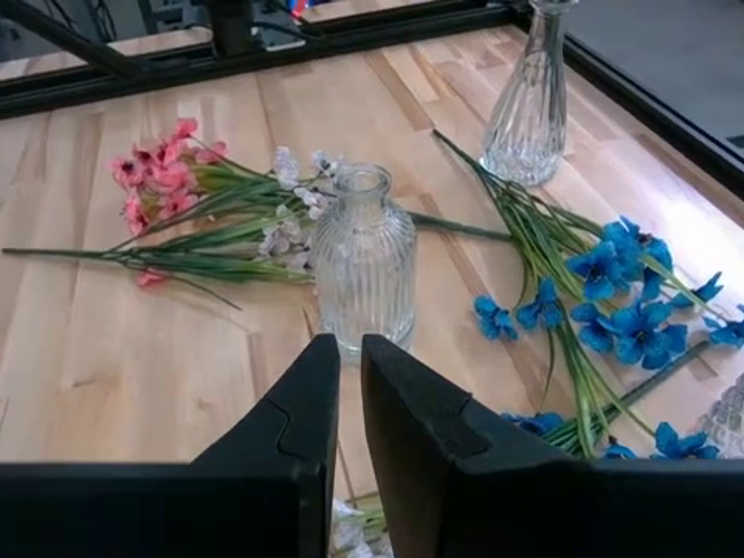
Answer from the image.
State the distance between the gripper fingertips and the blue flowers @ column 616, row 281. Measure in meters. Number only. 0.237
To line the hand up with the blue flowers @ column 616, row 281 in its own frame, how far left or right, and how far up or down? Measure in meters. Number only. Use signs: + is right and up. [0.163, -0.046]
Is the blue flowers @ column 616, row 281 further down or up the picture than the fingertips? up
